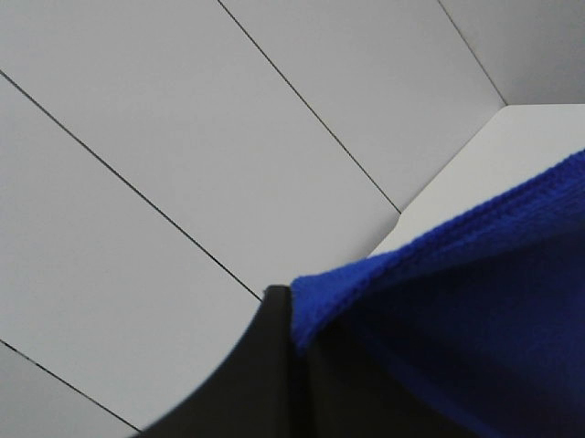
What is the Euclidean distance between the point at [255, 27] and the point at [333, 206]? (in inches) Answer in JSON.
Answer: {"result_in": 17.3}
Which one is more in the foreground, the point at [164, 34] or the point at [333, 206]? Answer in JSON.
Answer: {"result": "point at [164, 34]"}
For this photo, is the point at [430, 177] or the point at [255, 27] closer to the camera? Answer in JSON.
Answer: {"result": "point at [255, 27]"}
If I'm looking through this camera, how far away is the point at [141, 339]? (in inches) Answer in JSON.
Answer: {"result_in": 39.7}
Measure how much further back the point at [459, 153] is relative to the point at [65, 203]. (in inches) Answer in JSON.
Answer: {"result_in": 9.6}
